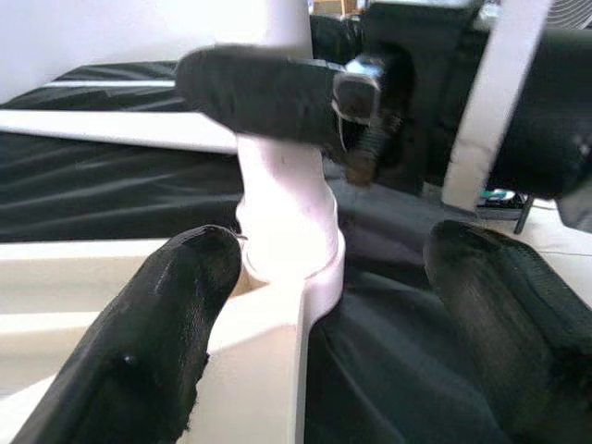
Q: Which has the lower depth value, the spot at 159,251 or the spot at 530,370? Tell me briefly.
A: the spot at 530,370
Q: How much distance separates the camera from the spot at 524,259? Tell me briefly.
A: Close to 2.7 inches.
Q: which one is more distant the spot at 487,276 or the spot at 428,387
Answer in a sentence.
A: The spot at 428,387, it's more distant.
